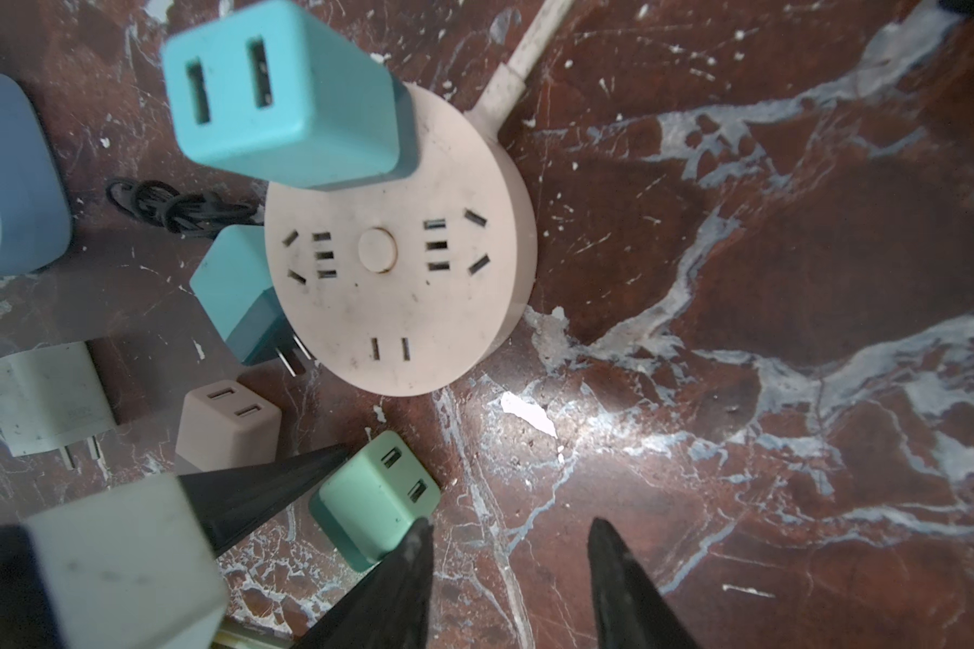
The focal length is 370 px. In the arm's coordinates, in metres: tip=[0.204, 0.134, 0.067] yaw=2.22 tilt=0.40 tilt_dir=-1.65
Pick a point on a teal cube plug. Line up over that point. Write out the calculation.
Teal cube plug: pixel (380, 492)
Going straight down, the gripper lands at: (554, 427)
Error right in the picture ≈ -0.067 m
Error up in the picture ≈ -0.026 m
Picture right, in the arm's axes = (cos(yaw), sin(yaw)) = (cos(2.22), sin(2.22)) = (-0.605, 0.797)
Picture up, in the arm's axes = (-sin(yaw), cos(yaw)) = (-0.797, -0.605)
Move = error right × picture right + error up × picture up = -0.067 × (-0.605, 0.797) + (-0.026) × (-0.797, -0.605) = (0.061, -0.038) m
Target = tip + move = (0.204, 0.134) + (0.061, -0.038) = (0.265, 0.096) m
Distance to move = √(0.061² + (-0.038)²) = 0.072 m
Already lined up (within 0.02 m)? 0.072 ≥ 0.02, so no
